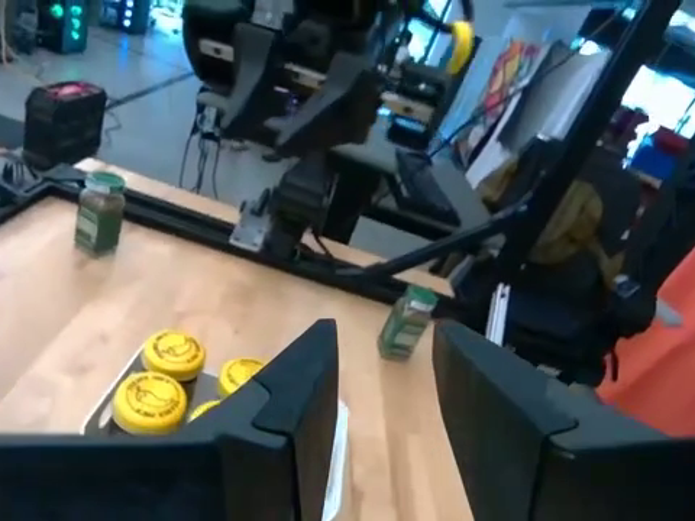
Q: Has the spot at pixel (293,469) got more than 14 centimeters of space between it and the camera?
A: nope
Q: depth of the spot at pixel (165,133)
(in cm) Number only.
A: 355.9
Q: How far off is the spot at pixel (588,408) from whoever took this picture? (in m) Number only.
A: 0.065
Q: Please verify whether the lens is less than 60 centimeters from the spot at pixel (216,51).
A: yep
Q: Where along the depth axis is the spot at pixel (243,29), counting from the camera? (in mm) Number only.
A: 292
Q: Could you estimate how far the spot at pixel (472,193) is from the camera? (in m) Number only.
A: 1.423
